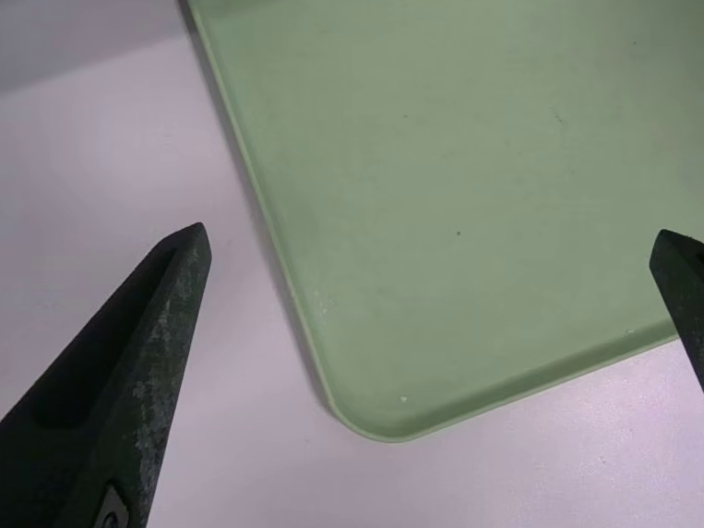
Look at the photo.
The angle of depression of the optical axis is 88°.
